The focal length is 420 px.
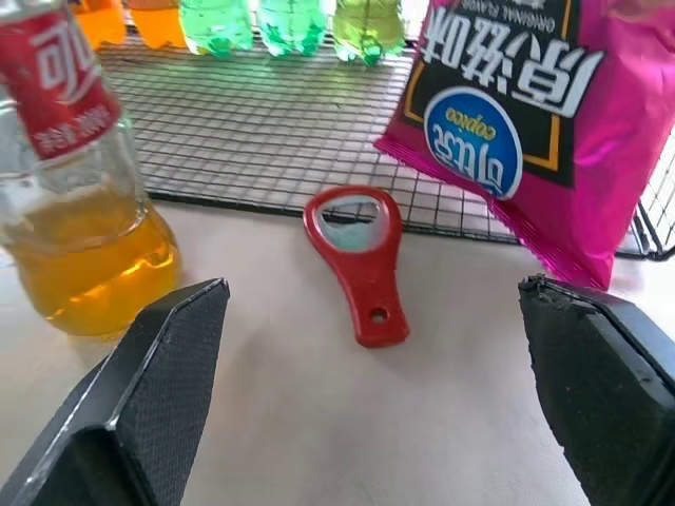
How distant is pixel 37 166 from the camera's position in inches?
4.86

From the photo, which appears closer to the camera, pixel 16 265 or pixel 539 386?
pixel 539 386

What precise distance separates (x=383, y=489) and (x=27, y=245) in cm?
13.7

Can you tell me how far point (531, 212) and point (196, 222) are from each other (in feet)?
0.523

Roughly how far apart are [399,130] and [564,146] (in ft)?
0.300

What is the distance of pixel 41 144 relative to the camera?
4.74 inches

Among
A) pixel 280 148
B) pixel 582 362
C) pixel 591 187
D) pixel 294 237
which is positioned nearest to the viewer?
pixel 582 362

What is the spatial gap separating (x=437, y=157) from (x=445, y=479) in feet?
0.479

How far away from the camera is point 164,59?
38.9cm

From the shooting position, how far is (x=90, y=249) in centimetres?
14.4

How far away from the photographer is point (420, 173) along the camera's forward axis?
0.243m

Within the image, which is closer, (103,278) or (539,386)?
(539,386)

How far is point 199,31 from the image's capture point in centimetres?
36.0

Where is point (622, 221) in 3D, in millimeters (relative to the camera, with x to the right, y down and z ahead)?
(114, -12, 160)

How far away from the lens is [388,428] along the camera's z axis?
13.2cm

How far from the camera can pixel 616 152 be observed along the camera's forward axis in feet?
0.483

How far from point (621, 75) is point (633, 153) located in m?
0.028

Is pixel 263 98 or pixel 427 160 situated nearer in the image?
pixel 427 160

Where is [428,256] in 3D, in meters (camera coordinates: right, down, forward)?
(0.045, 0.002, 0.193)

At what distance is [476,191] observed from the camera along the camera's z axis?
0.666 ft

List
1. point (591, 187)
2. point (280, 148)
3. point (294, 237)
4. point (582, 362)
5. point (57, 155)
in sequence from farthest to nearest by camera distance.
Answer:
point (280, 148)
point (294, 237)
point (591, 187)
point (57, 155)
point (582, 362)

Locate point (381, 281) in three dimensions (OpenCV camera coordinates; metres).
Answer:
(0.021, 0.013, 0.174)
